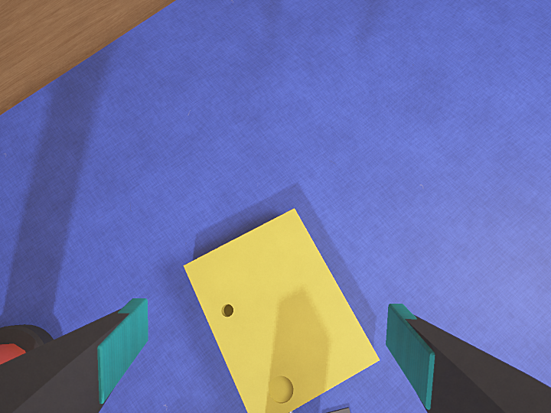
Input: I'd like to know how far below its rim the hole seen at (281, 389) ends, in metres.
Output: 0.004 m
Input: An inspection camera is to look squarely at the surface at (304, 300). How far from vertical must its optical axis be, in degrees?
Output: 0°
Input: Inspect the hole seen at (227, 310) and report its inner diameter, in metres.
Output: 0.012 m
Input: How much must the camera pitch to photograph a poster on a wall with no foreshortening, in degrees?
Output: 74°
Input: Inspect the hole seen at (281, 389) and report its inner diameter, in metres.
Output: 0.023 m
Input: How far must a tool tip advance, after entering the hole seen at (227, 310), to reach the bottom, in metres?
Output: 0.013 m
